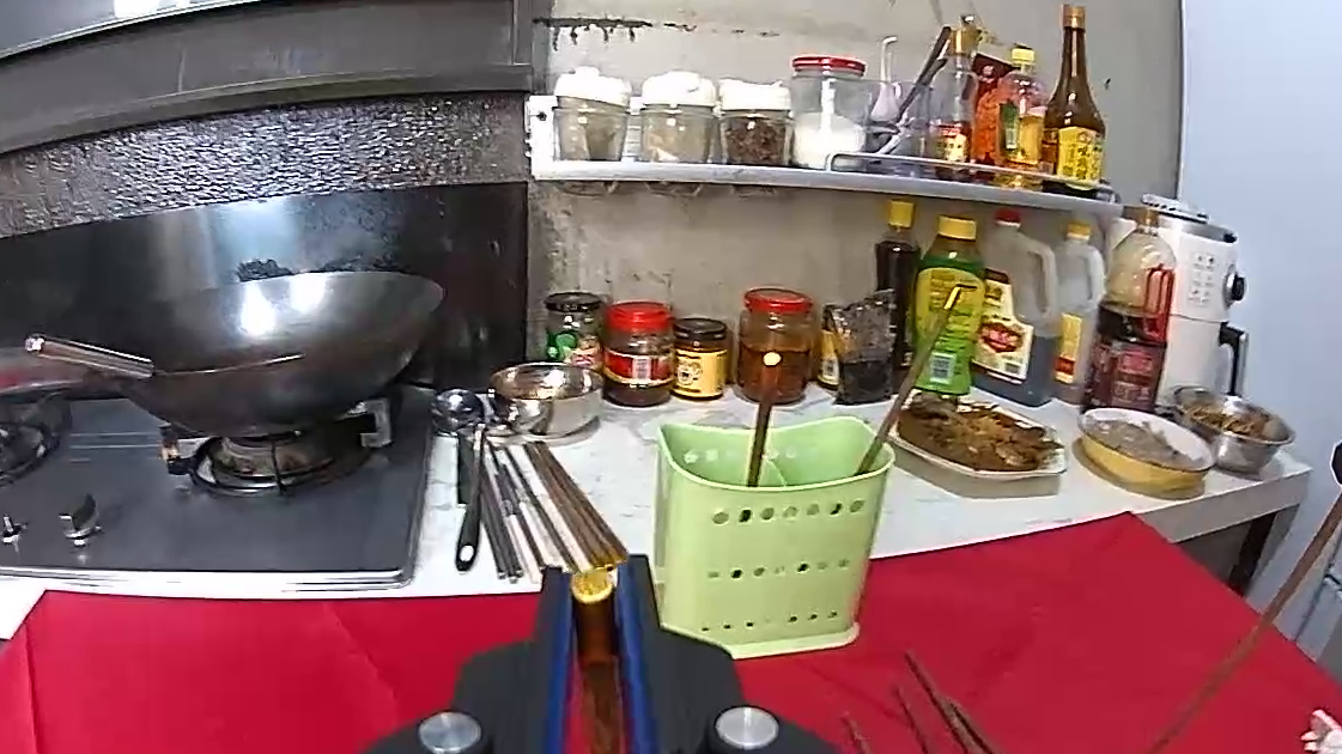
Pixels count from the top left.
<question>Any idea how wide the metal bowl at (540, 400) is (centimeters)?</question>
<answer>11.5</answer>
